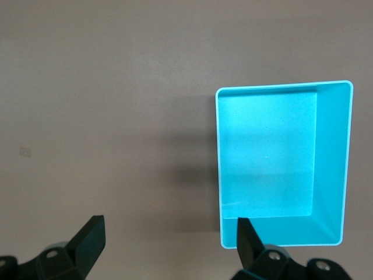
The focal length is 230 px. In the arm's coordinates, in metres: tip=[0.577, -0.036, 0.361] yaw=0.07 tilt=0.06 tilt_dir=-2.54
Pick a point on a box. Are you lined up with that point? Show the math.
Box: at (346, 163)
Where the gripper would land: (189, 143)
Gap right in the image ≈ 0.297 m
Gap up in the image ≈ -0.025 m
Image right, in the arm's axes = (cos(yaw), sin(yaw)) = (cos(0.07), sin(0.07)) = (0.998, 0.070)
Image up, in the arm's axes = (-sin(yaw), cos(yaw)) = (-0.070, 0.998)
Move = gap right × image right + gap up × image up = 0.297 × (0.998, 0.070) + (-0.025) × (-0.070, 0.998) = (0.298, -0.004) m
Goal = tip + move = (0.577, -0.036) + (0.298, -0.004) = (0.875, -0.040) m
Length of the move = √(0.298² + (-0.004)²) = 0.298 m
Lined up (within 0.02 m)? 0.298 ≥ 0.02, so no
